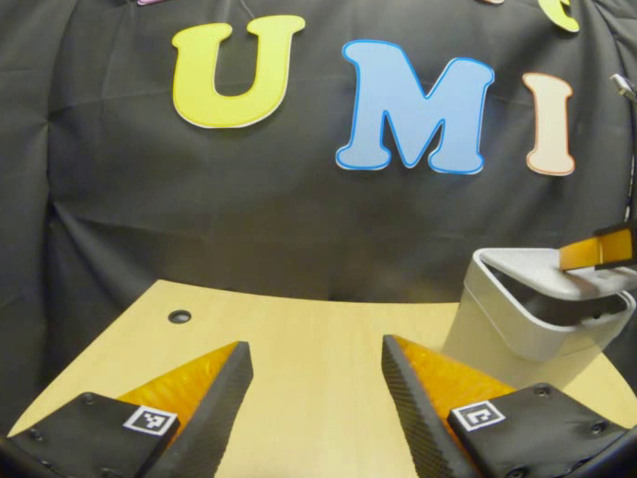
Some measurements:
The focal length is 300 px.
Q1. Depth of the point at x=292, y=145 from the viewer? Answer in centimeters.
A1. 60.2 cm

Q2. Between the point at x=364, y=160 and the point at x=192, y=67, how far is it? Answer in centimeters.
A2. 47.2 cm

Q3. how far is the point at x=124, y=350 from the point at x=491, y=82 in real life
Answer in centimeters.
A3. 108.7 cm

